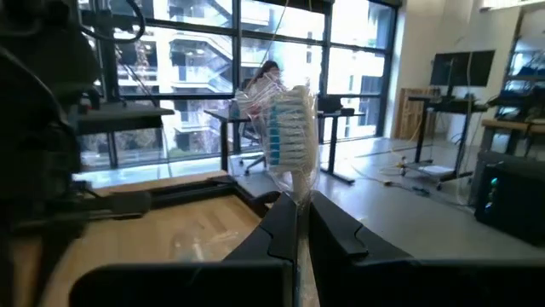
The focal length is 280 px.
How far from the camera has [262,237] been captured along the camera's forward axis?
0.067 m

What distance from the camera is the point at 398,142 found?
4442 millimetres

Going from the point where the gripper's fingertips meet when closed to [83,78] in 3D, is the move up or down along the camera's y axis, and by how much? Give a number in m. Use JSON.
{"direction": "up", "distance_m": 0.078}

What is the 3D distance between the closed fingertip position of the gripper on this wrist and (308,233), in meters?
0.020

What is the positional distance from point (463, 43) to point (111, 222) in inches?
199.80

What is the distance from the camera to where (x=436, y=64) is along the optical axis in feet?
9.468

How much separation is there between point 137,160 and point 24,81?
3.347m

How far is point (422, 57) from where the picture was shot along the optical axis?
4.312 metres

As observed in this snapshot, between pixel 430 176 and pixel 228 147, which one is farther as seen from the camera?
pixel 430 176

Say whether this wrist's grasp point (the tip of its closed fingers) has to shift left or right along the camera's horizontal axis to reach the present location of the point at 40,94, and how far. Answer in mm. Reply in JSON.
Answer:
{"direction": "left", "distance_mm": 184}

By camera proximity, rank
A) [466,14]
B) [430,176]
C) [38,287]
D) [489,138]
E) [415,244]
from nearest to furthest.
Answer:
[38,287], [415,244], [489,138], [430,176], [466,14]

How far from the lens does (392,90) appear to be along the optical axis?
14.982 ft

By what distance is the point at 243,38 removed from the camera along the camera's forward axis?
3.504 metres

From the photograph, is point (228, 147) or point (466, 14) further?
point (466, 14)

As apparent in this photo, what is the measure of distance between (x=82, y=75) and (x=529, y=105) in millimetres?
3105

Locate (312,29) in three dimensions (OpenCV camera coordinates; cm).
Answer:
(48.8, -175.8, 390.9)

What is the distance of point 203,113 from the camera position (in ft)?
11.248

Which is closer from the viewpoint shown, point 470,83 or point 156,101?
point 470,83

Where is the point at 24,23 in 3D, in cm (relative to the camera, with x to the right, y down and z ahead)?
(-18.4, -9.4, 19.8)

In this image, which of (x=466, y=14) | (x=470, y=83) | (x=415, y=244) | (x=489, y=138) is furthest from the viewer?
(x=466, y=14)

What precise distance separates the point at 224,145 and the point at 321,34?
248.5 centimetres

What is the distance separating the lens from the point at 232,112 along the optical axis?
228.2cm

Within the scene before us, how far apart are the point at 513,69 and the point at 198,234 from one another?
4.845 metres

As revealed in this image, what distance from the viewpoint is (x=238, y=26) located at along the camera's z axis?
11.282 ft

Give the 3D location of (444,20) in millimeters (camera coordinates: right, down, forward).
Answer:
(2546, -2011, 4156)

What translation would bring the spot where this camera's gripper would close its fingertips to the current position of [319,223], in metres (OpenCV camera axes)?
(0.001, 0.001, -0.031)

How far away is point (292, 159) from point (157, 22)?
140.39 inches
